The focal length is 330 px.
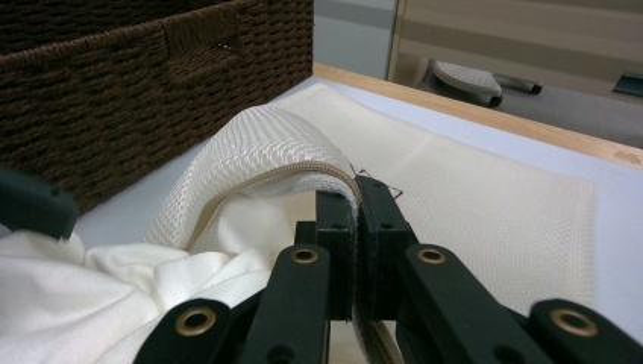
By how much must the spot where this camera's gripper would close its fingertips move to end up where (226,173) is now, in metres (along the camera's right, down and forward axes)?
(-0.047, -0.010, 0.021)

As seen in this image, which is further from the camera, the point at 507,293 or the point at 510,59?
the point at 510,59

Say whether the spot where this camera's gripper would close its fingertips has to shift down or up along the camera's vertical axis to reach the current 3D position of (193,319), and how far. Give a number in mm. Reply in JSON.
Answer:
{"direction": "down", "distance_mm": 17}

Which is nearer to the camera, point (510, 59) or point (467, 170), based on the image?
point (467, 170)

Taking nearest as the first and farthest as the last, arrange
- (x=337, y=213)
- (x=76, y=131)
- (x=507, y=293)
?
(x=337, y=213), (x=507, y=293), (x=76, y=131)

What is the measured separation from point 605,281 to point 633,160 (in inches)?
8.45

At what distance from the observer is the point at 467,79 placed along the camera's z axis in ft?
5.32

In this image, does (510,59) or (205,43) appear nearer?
(205,43)

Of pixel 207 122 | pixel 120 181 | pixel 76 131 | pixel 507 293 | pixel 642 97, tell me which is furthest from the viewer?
pixel 642 97

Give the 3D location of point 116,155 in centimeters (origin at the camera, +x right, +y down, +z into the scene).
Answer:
(-16.5, -2.1, 26.4)

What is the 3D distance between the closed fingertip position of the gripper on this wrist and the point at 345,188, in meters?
0.02

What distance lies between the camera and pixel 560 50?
1.08 meters

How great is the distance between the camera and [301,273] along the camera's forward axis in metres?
0.07

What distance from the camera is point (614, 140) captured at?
1.38 meters

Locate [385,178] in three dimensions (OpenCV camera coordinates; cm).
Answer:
(5.7, -0.3, 29.1)

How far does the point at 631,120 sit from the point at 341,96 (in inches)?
70.73

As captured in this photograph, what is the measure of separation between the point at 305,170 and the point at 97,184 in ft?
0.74

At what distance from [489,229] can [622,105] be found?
1.98 meters

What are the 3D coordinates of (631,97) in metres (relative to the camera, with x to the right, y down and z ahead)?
(0.992, -0.268, 1.046)

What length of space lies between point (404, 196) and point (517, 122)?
0.24 m

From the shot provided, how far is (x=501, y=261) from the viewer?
225 mm

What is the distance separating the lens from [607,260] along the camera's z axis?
0.748 ft

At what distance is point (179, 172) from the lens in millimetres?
301

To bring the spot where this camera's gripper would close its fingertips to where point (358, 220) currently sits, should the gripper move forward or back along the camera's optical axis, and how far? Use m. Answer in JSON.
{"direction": "back", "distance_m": 0.021}

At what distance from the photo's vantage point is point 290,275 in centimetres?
6.4

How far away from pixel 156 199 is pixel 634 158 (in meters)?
0.48

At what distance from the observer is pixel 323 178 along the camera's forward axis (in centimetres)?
10.5
